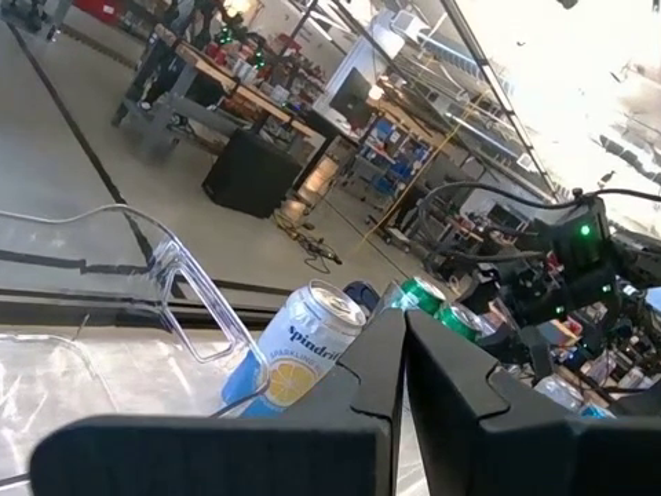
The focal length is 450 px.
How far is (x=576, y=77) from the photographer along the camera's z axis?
12.084 ft

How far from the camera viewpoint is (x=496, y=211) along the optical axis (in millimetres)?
4385

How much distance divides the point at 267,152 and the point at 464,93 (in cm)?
216.9

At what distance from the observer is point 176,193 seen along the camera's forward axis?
131.44 inches

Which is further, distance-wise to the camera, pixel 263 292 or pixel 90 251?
pixel 263 292

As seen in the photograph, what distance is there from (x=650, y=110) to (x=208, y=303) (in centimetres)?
432.7

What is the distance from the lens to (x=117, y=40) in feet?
13.356

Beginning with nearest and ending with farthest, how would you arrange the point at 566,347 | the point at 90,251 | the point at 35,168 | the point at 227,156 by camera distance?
the point at 90,251 < the point at 566,347 < the point at 35,168 < the point at 227,156

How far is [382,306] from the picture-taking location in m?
0.620

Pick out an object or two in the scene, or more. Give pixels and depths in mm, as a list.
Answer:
- blue-and-white can [300, 349]: 332 mm

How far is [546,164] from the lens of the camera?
14.092 feet

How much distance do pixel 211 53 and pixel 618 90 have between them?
3304 mm

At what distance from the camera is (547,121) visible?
4.256m

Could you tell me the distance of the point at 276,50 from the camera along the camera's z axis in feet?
12.516

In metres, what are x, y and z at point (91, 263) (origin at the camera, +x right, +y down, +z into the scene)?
(-0.171, 0.011, 0.334)

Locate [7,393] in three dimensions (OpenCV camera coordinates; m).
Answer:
(-0.187, 0.084, 0.273)

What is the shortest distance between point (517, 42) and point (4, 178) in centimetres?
381.7

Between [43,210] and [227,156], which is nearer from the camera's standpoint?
[43,210]
